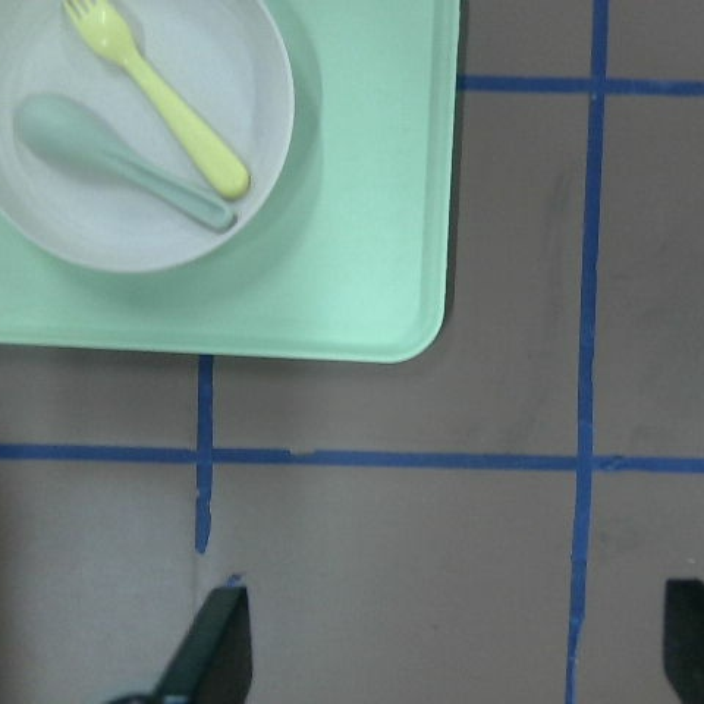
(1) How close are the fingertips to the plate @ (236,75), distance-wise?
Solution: 14.2 inches
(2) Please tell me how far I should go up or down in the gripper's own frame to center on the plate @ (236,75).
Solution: up: 7.9 inches
